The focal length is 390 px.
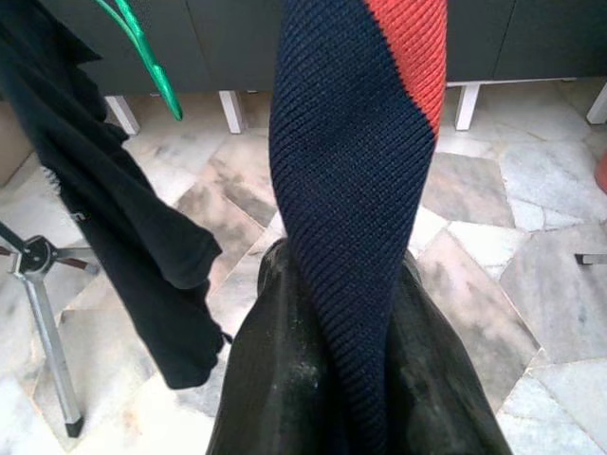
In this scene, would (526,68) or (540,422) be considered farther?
(526,68)

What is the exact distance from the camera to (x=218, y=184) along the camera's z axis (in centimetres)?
115.4

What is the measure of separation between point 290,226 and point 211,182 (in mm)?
1146

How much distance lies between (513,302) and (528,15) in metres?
0.64

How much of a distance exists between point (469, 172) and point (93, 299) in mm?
1051

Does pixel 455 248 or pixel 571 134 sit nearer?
pixel 455 248

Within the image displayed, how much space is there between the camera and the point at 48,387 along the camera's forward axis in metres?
0.81

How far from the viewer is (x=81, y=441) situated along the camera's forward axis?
0.74 meters

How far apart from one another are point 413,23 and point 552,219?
106.8 centimetres

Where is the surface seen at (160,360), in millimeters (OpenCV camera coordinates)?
(-176, 160, 451)

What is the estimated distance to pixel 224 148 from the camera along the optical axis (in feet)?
4.13

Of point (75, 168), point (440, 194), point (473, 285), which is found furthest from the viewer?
point (440, 194)

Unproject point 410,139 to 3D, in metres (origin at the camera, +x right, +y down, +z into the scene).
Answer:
(0.016, -0.014, 0.060)

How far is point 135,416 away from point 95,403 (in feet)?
0.32

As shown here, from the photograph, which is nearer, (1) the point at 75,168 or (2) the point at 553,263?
(1) the point at 75,168

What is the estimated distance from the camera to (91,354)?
0.85 m

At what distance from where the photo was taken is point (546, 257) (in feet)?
2.90

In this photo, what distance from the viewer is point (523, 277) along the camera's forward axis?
0.86 metres

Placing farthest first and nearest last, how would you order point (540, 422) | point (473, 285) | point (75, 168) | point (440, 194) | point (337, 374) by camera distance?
1. point (440, 194)
2. point (473, 285)
3. point (540, 422)
4. point (75, 168)
5. point (337, 374)

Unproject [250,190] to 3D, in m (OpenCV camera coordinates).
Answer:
(-0.170, -0.108, 1.125)

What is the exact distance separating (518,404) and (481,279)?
0.27 metres

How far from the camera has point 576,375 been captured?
0.73m

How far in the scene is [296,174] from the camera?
0.06 metres
